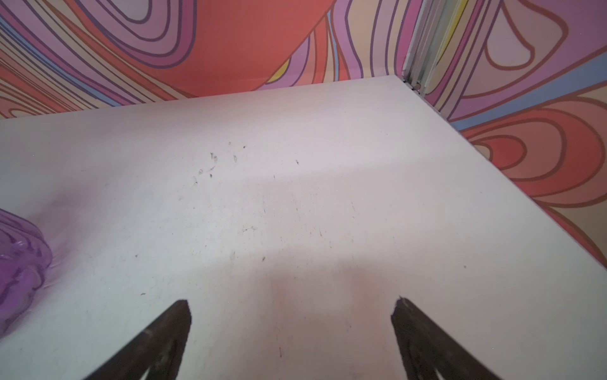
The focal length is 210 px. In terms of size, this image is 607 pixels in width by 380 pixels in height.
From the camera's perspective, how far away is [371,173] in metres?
0.224

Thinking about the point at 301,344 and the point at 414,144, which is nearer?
the point at 301,344

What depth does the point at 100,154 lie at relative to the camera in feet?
0.888

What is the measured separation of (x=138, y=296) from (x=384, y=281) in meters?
0.182

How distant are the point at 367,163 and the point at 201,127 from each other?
22.7cm

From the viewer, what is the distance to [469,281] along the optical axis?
151 millimetres

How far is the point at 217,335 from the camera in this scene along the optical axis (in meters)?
0.139

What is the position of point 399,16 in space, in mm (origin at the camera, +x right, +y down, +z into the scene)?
(175, -263, 344)

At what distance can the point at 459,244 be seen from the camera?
16.9cm

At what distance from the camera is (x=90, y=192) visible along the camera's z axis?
0.228m

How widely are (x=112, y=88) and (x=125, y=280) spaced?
35.6 centimetres

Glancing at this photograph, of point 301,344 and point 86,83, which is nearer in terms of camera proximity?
point 301,344

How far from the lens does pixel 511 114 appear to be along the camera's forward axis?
0.265 m

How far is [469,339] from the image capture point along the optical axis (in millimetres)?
130

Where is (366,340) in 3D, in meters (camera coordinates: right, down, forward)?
(0.047, 0.089, 0.132)

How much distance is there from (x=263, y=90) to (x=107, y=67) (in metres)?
0.254

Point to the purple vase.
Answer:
(16, 263)

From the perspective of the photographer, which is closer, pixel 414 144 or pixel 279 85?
pixel 414 144
